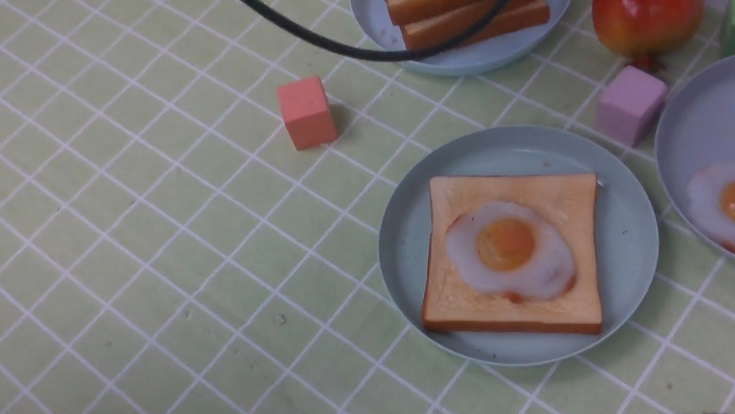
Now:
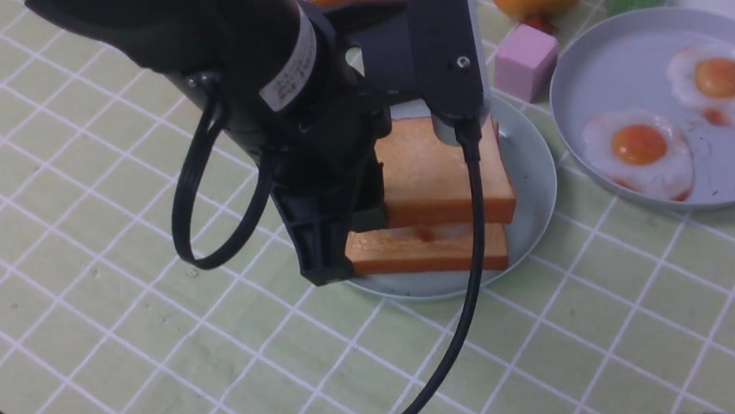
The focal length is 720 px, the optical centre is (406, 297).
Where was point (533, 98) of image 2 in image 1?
[635, 143]
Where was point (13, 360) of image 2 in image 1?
[107, 400]
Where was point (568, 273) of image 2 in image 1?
[666, 342]
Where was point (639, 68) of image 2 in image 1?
out of view
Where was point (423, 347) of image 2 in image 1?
[508, 413]
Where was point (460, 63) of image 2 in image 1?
moved
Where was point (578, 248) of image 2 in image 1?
[678, 314]
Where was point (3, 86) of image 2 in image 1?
[101, 113]
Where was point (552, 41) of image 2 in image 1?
[660, 86]
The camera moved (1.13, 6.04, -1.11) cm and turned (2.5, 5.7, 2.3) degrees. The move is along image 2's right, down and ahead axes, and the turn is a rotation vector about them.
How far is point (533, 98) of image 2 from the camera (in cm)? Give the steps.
Same point in image 1: (635, 143)
Lens distortion: small
Corrected for the turn = (635, 143) rotated by (-2.5, -5.7, -2.3) degrees = (551, 172)
Parallax in y = 172 - 98 = 74 px
Pixels from centre = 172 - 297 = -125 px
Depth = (focal length × move down - pixels from centre × move ahead) / parallax = (720 × 6.04 - (-125) × (-1.11)) / 74 = (4348.8 - 138.75) / 74 = 4210.05 / 74 = 56.9 cm
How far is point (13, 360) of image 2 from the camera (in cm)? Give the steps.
Same point in image 1: (107, 400)
Lens distortion: small
Corrected for the turn = (107, 400) rotated by (-2.5, -5.7, -2.3) degrees = (22, 452)
Parallax in y = 452 - 360 = 92 px
Pixels from centre = 452 - 297 = 155 px
Depth = (focal length × move down - pixels from centre × move ahead) / parallax = (720 × 6.04 - 155 × (-1.11)) / 92 = (4348.8 - (-172.05)) / 92 = 4520.85 / 92 = 49.1 cm
